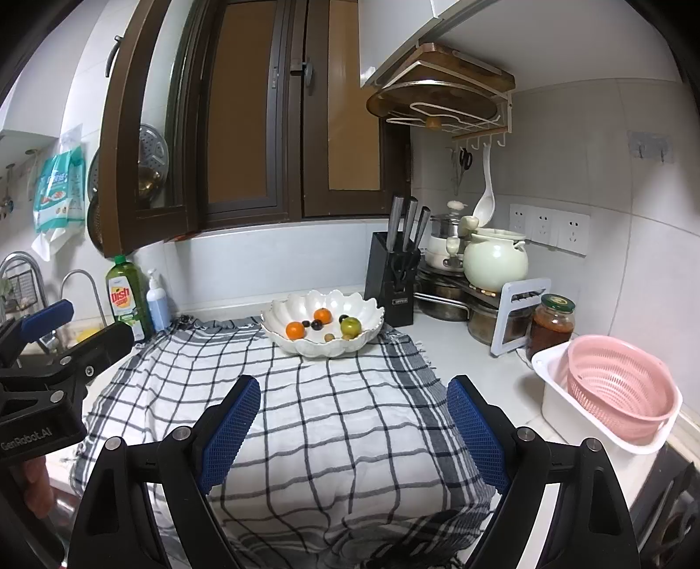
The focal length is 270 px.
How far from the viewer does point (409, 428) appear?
0.35m

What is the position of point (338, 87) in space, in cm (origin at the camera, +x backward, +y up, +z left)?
(-70.2, 63.7, 3.9)

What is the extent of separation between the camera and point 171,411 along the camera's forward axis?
36.0 cm

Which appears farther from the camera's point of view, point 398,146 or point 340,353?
point 398,146

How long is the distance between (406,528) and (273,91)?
107.7 centimetres

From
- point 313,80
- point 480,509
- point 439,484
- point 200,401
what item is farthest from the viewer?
point 313,80

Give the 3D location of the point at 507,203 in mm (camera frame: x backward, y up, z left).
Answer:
(-642, 234, -437)

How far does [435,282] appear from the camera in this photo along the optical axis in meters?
0.69

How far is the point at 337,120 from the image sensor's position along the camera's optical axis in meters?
0.74

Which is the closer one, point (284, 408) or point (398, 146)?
point (284, 408)

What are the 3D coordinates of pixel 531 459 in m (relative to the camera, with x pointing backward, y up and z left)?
(-0.055, -0.051, -0.055)

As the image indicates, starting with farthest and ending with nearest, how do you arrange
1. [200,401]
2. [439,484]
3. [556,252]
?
1. [556,252]
2. [200,401]
3. [439,484]

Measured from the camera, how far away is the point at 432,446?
31.3 centimetres

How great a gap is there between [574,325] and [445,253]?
373 mm

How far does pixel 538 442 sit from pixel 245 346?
61.5 cm

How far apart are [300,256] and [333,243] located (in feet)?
0.33

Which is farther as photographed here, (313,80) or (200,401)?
(313,80)

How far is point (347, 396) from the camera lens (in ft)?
1.41

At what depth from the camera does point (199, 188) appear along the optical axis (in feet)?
2.41

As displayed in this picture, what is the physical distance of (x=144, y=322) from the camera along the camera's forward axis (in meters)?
0.57

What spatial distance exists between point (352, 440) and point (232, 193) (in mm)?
778

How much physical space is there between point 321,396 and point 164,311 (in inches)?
20.04

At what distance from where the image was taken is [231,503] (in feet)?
0.72
